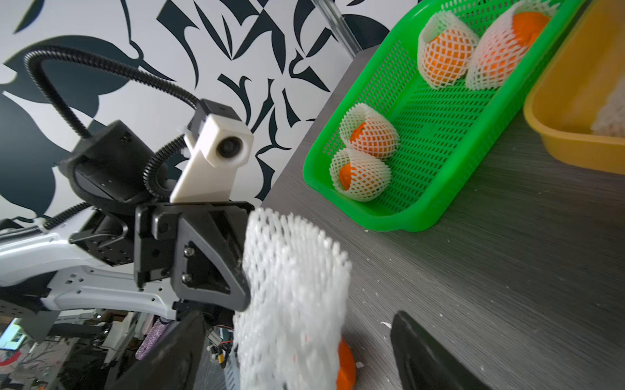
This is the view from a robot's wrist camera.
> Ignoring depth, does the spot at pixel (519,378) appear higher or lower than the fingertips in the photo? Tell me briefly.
In the photo, the spot at pixel (519,378) appears lower than the fingertips.
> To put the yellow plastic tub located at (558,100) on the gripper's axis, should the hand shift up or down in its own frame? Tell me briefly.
It's up in the gripper's frame.
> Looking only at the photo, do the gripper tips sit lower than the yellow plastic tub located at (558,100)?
Yes.
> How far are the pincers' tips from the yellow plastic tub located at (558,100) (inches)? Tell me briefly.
13.1 inches in a straight line.
